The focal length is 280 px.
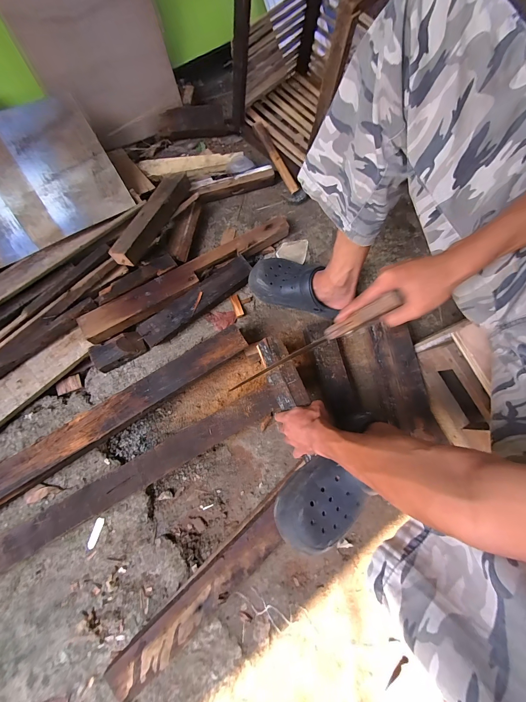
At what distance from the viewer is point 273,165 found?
0.806 metres

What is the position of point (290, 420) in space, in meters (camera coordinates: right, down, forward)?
(0.050, 0.127, 0.517)

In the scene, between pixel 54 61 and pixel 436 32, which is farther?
pixel 54 61

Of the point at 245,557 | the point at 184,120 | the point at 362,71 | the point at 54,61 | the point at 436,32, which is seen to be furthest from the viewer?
the point at 184,120

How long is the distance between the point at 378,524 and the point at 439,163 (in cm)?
69.5

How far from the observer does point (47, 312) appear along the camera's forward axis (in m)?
0.642

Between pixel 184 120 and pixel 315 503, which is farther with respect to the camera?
pixel 184 120

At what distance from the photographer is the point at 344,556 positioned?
61.8 cm

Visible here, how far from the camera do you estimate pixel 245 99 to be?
0.805 m

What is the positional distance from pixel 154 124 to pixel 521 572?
43.94 inches

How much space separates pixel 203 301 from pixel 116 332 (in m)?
0.219

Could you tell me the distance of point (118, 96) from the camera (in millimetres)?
730

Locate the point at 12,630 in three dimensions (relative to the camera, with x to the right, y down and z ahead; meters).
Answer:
(-0.497, 0.554, 0.561)

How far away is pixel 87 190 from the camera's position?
663 millimetres

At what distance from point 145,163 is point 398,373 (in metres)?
0.852

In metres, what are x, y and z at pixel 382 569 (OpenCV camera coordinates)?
(0.114, 0.209, 0.270)

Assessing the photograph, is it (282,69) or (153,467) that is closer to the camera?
(153,467)

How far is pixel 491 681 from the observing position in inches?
7.44

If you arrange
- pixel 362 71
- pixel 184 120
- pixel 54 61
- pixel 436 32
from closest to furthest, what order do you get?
pixel 436 32
pixel 362 71
pixel 54 61
pixel 184 120

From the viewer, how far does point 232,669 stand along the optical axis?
1.833ft

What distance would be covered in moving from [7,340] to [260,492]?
65.7cm

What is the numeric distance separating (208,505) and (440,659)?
1.720ft

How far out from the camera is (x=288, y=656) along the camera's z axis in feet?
1.848
